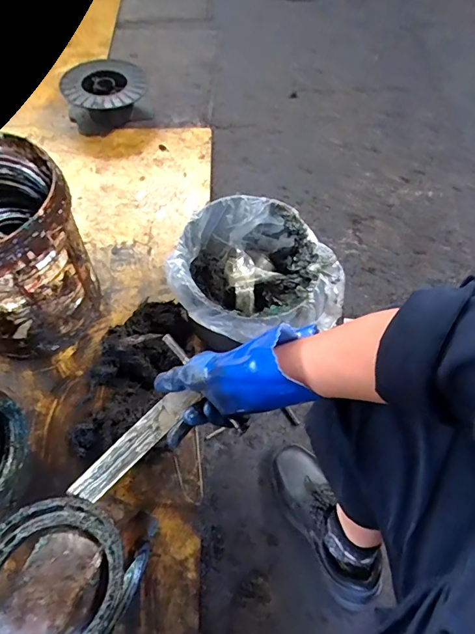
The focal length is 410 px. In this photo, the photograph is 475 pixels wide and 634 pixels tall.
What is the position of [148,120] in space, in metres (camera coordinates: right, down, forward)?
(-0.280, -0.620, 1.301)

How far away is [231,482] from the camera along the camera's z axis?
769mm

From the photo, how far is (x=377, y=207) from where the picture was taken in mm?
1212

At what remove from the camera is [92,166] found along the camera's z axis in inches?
45.95

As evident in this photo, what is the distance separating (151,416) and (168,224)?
0.68m

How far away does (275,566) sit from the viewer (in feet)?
2.30

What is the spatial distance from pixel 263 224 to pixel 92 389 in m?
0.51

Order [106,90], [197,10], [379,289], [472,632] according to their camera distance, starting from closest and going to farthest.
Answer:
[472,632] < [379,289] < [106,90] < [197,10]

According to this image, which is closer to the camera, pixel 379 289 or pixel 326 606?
pixel 326 606

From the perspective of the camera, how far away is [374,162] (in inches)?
51.88

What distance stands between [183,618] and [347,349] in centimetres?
57.1

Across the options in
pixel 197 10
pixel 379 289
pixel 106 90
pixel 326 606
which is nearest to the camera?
pixel 326 606

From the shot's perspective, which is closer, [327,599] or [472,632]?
[472,632]

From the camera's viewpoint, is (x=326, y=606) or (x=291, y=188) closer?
(x=326, y=606)

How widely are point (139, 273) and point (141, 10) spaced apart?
1.24 metres

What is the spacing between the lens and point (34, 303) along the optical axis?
2.395 feet

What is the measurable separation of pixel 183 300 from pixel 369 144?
0.94m

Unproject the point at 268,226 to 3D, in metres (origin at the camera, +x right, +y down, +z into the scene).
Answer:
(0.069, -0.201, 0.916)

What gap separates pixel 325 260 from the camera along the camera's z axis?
0.82 metres

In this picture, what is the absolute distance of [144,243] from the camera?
1049 millimetres

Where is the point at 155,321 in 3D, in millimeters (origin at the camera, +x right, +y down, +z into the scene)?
(-172, 10, 872)

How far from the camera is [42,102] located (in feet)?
4.33

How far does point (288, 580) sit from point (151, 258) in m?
0.74
